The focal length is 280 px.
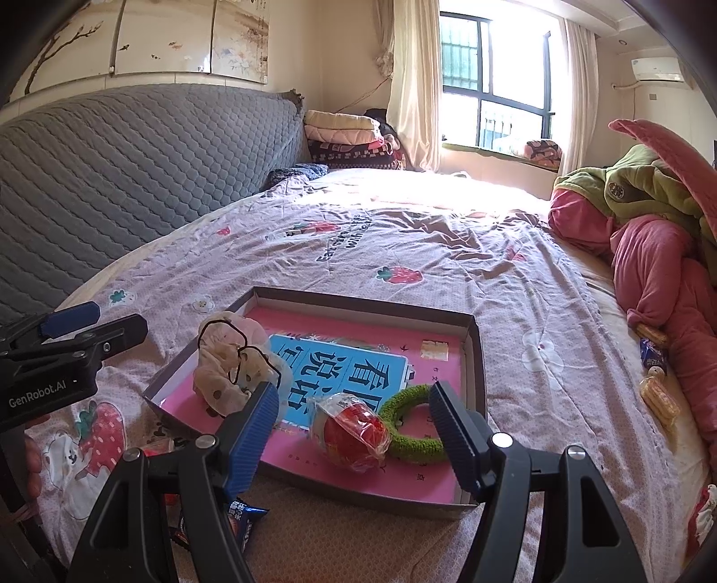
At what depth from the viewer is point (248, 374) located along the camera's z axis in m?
0.235

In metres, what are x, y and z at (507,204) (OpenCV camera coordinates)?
(0.573, -0.414, 0.869)

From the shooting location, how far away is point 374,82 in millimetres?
1923

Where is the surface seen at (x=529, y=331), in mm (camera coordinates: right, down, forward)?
(237, 23, 321)

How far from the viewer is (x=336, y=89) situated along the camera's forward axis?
2006 millimetres

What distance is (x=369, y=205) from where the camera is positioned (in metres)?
0.762

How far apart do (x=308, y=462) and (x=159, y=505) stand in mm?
155

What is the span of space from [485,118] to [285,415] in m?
3.672

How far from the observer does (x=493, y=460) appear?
0.067m

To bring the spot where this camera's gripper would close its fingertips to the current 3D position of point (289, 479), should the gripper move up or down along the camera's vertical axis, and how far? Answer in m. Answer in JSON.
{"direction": "down", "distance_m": 0.081}

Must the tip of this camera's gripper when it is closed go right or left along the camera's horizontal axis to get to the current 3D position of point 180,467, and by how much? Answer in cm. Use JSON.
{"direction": "left", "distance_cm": 5.1}

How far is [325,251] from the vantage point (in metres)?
0.524

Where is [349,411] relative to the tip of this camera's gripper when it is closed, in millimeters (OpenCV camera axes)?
(-5, 28, 47)

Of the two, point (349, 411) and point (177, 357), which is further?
point (177, 357)

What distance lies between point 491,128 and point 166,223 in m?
3.484

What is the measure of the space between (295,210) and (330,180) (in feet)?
1.999

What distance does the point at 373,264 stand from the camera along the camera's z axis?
47.8cm

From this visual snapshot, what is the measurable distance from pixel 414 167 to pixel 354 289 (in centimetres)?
227.6

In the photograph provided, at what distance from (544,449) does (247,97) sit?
1.621m

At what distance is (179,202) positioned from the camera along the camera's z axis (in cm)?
74.6

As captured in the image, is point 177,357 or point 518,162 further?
point 518,162

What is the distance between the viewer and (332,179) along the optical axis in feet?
4.162

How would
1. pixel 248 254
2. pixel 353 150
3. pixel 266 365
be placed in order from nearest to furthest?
pixel 266 365 < pixel 248 254 < pixel 353 150

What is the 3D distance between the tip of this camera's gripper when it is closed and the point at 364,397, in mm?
128

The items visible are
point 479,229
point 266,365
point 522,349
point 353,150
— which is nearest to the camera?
point 266,365

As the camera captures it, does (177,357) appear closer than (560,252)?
Yes

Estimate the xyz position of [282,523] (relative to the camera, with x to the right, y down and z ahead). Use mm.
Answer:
(-53, 151, 152)
